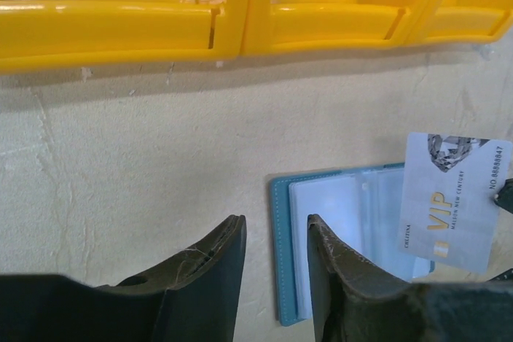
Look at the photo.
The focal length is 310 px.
Find the left/right offset of the card seen at x=455, y=165 relative to the tips of the gripper. Give it in millimeters. Answer in JSON. Positive means right. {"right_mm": 101}
My fingers vs the orange three-compartment bin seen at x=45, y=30: how far apart, left to right in millimeters? Answer in JSON. Use signs: + is right. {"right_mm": -88}
Along the tool's pointing axis, how far past the tip is the card seen at x=455, y=165 in millimeters? Answer in JSON. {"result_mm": 40}
Along the gripper's pointing direction, would the orange three-compartment bin lie beyond a 74 mm advance? Answer in JSON. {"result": false}
